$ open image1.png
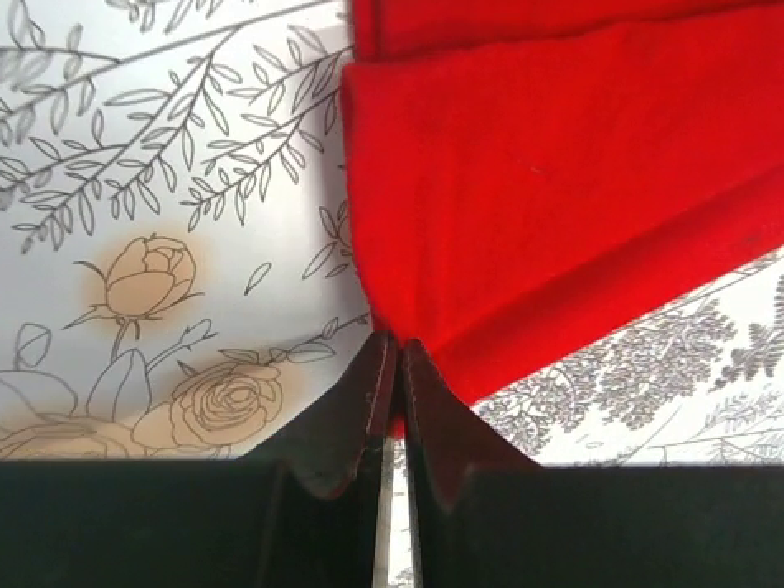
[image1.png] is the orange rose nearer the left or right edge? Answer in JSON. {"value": "left"}
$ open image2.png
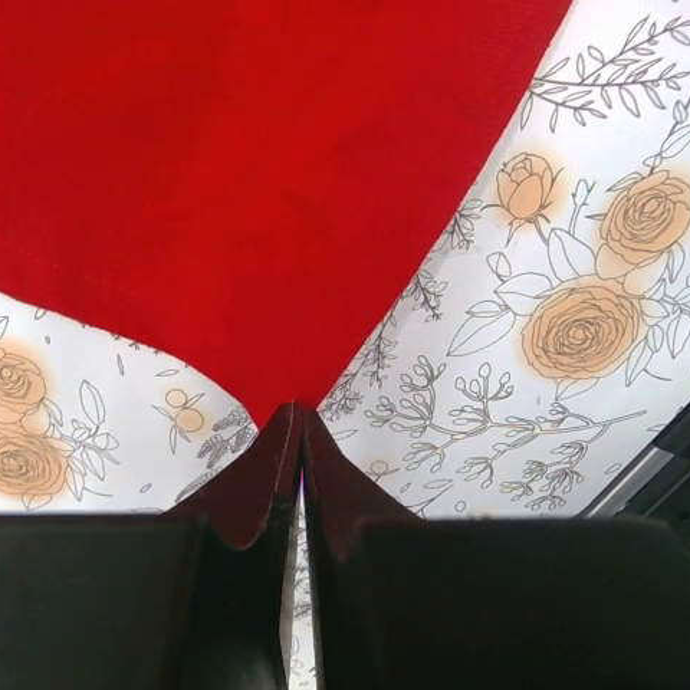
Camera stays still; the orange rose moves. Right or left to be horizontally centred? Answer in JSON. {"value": "left"}
